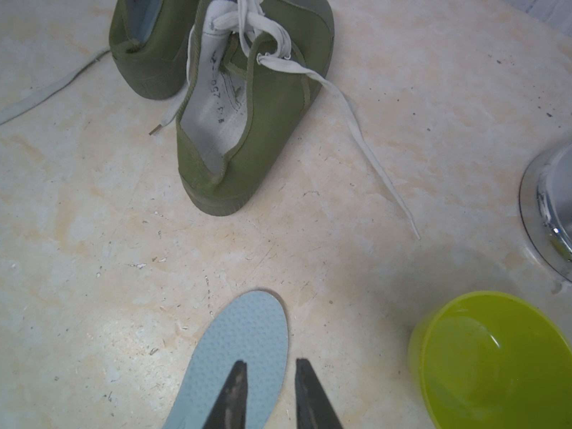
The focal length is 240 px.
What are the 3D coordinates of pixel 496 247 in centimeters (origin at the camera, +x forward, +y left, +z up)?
(24.6, -20.4, -3.0)

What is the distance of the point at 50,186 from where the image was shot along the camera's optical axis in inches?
9.61

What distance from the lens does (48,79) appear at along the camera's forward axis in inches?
10.95

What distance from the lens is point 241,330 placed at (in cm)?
21.3

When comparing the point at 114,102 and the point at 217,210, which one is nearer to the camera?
the point at 217,210

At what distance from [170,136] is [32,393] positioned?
0.259 m

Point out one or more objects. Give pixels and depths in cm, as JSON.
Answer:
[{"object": "lime bowl", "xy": [497, 359], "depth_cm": 21.0}]

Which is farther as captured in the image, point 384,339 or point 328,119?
point 328,119

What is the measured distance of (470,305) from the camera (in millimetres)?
204

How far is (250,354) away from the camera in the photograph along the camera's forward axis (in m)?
0.208

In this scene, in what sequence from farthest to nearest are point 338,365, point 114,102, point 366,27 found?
point 366,27, point 114,102, point 338,365

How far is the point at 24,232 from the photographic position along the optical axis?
231 mm

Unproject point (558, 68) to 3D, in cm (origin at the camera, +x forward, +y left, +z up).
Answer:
(30.2, -31.1, 15.6)

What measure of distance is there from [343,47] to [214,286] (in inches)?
11.69

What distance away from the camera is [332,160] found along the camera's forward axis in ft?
0.866

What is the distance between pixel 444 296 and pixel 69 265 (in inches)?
14.32

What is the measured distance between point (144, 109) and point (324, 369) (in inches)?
12.46

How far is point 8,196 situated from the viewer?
0.787 feet
